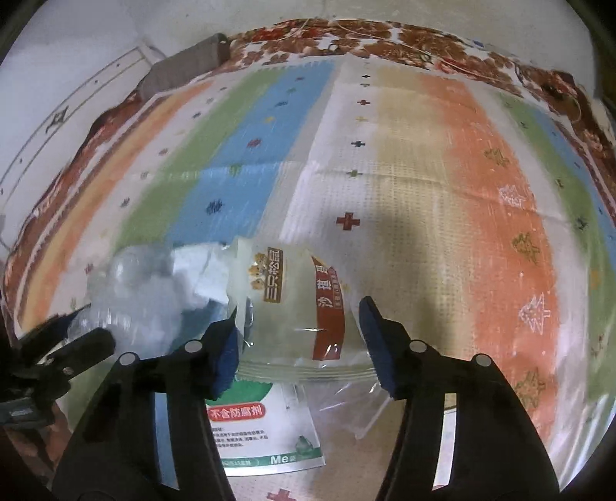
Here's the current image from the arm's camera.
**Which object has the greater depth, the point at (126, 196) or the point at (469, 86)?**
The point at (469, 86)

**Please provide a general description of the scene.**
A black two-fingered gripper is positioned around a pale snack packet above a surface covered by a striped cloth. Other packaging and clear plastic lie nearby, and a brown and white patterned fabric is visible along the far edge. A second black gripper-like device appears at the left side of the view.

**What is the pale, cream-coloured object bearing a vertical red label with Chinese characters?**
It is a sealed packet, apparently of a packaged snack.

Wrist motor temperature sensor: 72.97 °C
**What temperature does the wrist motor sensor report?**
72.97 °C

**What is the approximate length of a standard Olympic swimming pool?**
50 metres

**is the point at (171, 360) behind the point at (213, 189) depth-wise
(yes/no)**
No

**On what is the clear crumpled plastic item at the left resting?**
The clear crumpled plastic item is resting on the multicoloured striped cloth.

